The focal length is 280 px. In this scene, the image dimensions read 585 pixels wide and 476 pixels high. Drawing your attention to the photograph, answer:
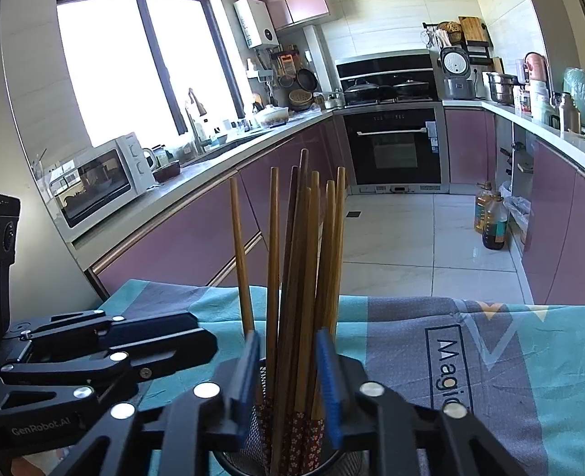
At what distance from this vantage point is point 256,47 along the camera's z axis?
2.008m

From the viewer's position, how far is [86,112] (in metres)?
1.013

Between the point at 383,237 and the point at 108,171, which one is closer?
the point at 108,171

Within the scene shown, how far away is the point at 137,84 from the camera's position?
1.285 m

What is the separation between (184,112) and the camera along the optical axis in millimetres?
1611

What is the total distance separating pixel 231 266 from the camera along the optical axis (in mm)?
1063

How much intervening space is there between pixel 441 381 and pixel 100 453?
249mm

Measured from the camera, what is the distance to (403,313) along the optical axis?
0.897ft

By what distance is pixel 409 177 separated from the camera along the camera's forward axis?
2.111 m

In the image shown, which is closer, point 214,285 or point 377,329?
point 377,329

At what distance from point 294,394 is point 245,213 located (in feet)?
3.406

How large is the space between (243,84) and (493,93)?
188.9 centimetres

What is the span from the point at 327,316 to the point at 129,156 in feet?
3.126

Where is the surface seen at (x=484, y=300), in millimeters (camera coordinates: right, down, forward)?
(906, 265, 1057)

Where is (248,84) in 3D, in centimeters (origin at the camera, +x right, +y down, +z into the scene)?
(-35.0, -126.1, 201.5)

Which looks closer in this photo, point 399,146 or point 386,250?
point 386,250

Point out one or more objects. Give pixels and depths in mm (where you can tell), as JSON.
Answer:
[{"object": "cloth", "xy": [535, 387]}, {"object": "chopsticks", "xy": [299, 274], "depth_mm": 153}, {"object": "white microwave", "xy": [104, 178], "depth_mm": 765}]

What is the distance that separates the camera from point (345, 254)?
1671mm
